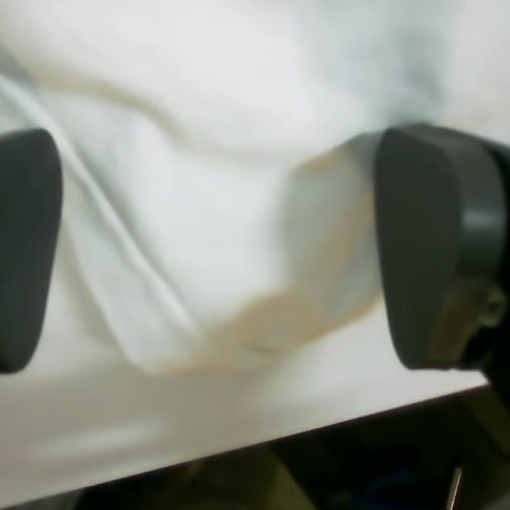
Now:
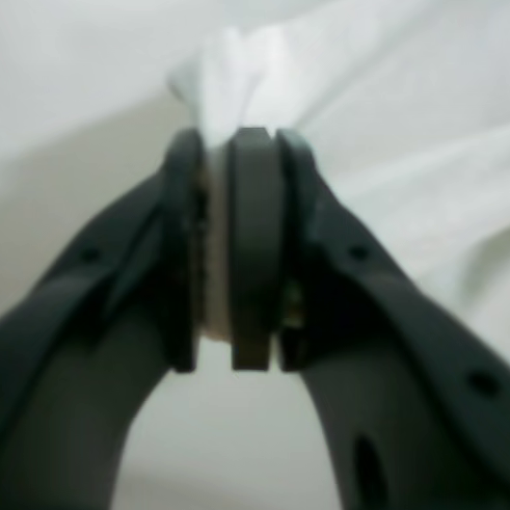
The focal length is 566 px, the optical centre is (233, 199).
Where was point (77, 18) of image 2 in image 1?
out of view
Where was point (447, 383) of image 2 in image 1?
on the gripper
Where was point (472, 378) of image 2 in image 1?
on the gripper
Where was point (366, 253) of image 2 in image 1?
on the gripper
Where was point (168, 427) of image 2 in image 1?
out of view
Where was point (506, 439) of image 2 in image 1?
on the gripper
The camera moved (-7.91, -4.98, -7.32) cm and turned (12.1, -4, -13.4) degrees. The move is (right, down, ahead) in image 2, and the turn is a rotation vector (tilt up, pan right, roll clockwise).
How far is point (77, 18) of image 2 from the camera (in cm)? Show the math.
In image 1: out of view, so can't triangulate
Depth by eye ≈ 24.3 cm
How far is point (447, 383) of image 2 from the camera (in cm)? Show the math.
In image 1: it moves with the camera, so can't triangulate
Depth by eye ≈ 6.2 cm
